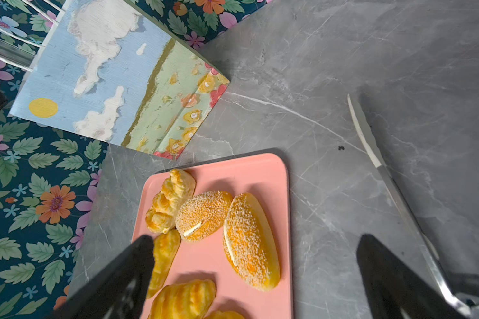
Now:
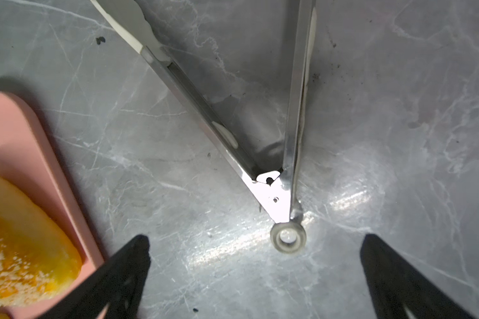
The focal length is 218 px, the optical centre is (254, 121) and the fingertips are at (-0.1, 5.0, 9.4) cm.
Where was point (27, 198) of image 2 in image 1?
[266, 219]
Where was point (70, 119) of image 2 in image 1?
[304, 184]
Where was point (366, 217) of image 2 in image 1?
out of view
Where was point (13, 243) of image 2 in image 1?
[263, 241]
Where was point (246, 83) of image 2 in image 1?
[452, 214]
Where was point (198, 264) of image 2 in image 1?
out of view
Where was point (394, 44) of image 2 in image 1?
out of view
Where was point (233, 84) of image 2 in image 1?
[439, 209]
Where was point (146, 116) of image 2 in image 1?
[357, 203]
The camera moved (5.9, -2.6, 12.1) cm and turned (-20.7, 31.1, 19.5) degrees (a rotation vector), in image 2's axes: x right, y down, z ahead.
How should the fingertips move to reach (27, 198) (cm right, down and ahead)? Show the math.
Same point in image 1: (266, 219)
Lens distortion: small
Without the rotation = (266, 219) rotated by (20.7, -31.1, -19.5) degrees = (165, 150)
Parallax in x = 165 - 27 = 138 px
Pixels from centre = 165 - 254 = -89 px
Depth = (focal length · move right - pixels from centre · move ahead) / parallax = (218 · 5.9 - (-89) · 12.1) / 138 = (1286.2 - (-1076.9)) / 138 = 2363.1 / 138 = 17.1 cm
Right of the camera ≈ -18.0 cm
Down from the camera ≈ 5.7 cm
From the fingertips = (right, down, depth) - fingertips = (-18.0, 5.7, 17.1) - (-0.1, 5.0, 9.4) = (-17.9, 0.7, 7.7) cm
If I closed now, would that point be between the fingertips? no
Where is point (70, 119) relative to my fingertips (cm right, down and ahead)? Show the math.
Same point in image 1: (304, 184)
Lens distortion: small
Without the rotation = (304, 184) rotated by (20.7, -31.1, -19.5) degrees = (188, 104)
Parallax in x = 188 - 70 = 118 px
Pixels from centre = 188 - 254 = -66 px
Depth = (focal length · move right - pixels from centre · move ahead) / parallax = (218 · 5.9 - (-66) · 12.1) / 118 = (1286.2 - (-798.6)) / 118 = 2084.8 / 118 = 17.7 cm
Right of the camera ≈ -15.1 cm
Down from the camera ≈ -0.1 cm
From the fingertips = (right, down, depth) - fingertips = (-15.1, -0.1, 17.7) - (-0.1, 5.0, 9.4) = (-15.0, -5.1, 8.3) cm
If I closed now, would that point be between the fingertips? no
